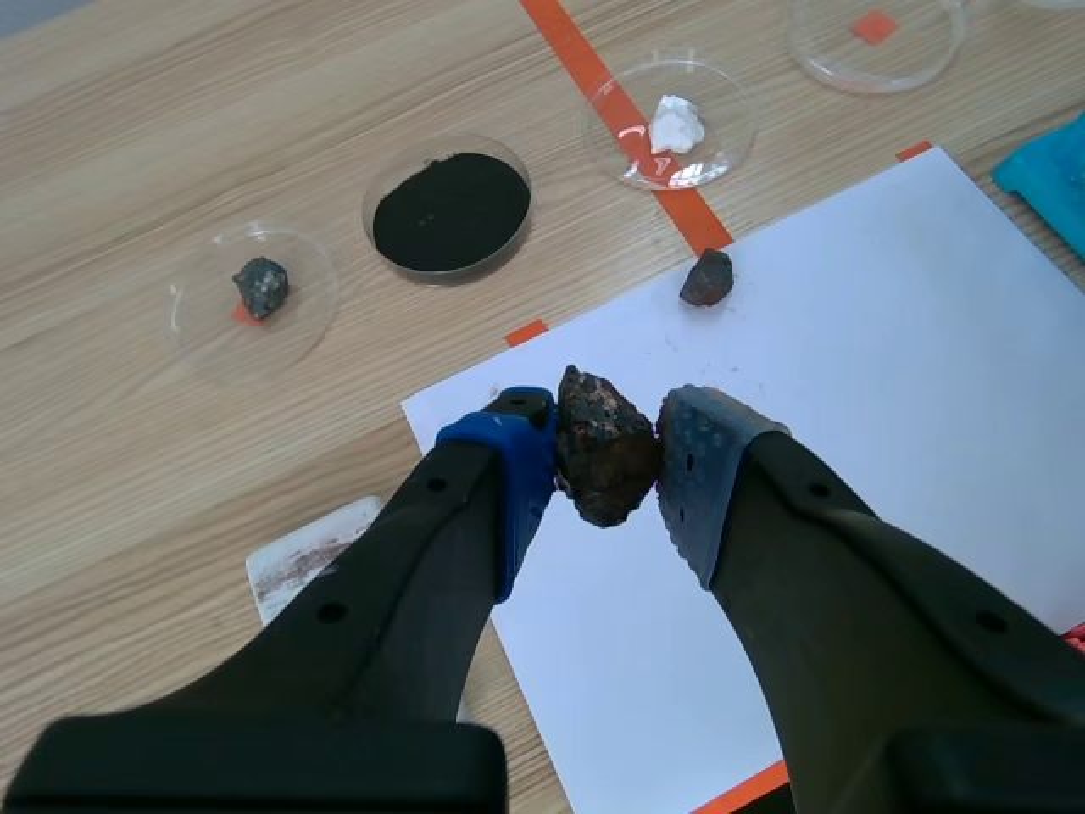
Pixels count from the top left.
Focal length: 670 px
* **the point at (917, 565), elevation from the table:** 19.2 centimeters
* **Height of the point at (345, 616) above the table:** 20.3 centimeters
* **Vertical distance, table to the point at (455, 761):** 22.6 centimeters
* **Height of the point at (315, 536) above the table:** 1.6 centimeters
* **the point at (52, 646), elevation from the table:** 0.0 centimeters
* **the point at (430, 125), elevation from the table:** 0.0 centimeters
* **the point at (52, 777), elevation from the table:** 23.2 centimeters
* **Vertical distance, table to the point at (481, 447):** 17.4 centimeters
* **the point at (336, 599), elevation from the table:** 20.1 centimeters
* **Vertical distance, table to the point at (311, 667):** 20.8 centimeters
